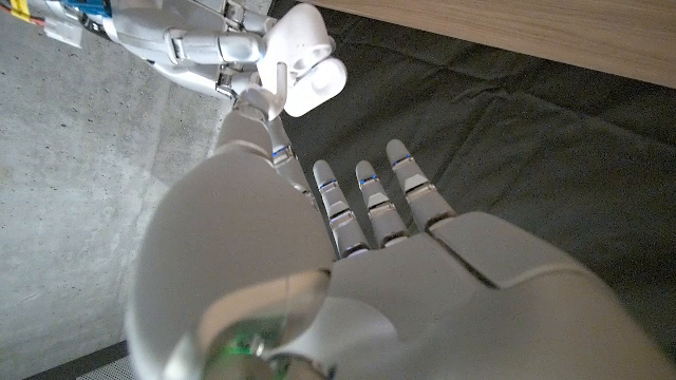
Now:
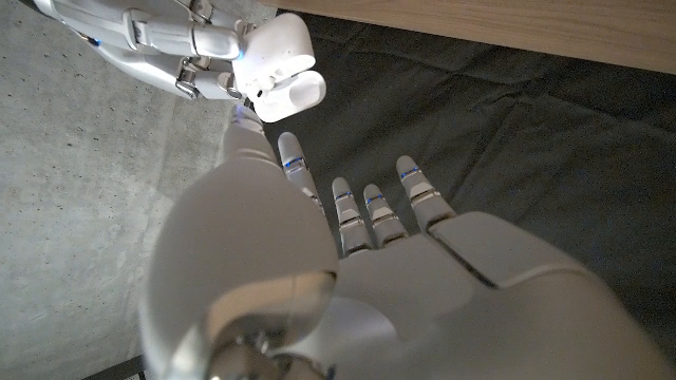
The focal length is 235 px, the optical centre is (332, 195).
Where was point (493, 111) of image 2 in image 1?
[474, 104]
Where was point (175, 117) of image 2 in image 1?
[170, 101]
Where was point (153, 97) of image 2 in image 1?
[148, 80]
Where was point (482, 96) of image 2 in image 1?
[464, 90]
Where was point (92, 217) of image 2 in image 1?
[86, 199]
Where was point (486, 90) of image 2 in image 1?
[468, 84]
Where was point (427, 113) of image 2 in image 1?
[415, 104]
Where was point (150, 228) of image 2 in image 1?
[144, 212]
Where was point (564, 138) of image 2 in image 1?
[534, 131]
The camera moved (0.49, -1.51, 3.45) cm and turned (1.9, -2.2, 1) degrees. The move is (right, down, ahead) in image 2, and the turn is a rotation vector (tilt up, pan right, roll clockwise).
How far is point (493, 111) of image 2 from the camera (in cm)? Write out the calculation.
In image 1: (474, 104)
Lens distortion: small, but non-square pixels can throw off triangulation
Estimated depth ≈ 42.1 cm
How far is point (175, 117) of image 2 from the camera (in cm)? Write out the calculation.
In image 1: (170, 101)
Lens distortion: small, but non-square pixels can throw off triangulation
Estimated depth ≈ 79.4 cm
